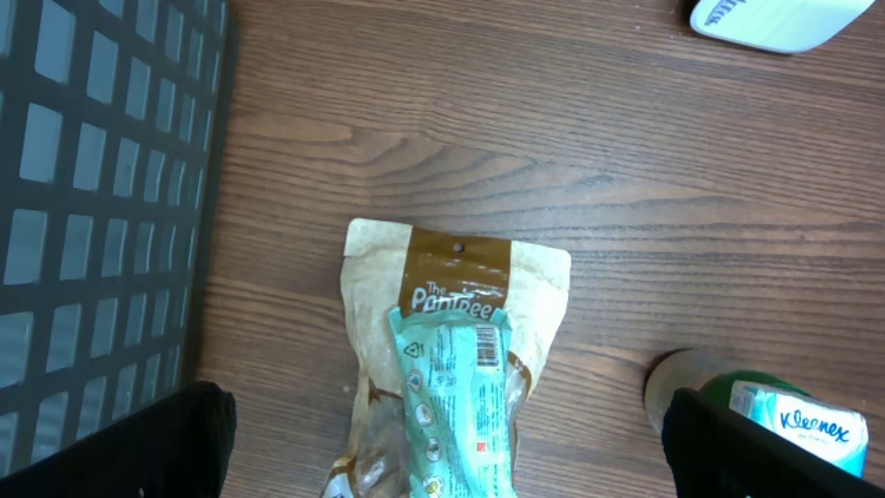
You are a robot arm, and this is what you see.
- Does the ray from the fingers go within 4.3 cm of the teal packet at (452, 345)?
- no
- If the end effector travels 6 cm straight along where it's pointed, does it stop short of the teal packet at (452, 345)?
- yes
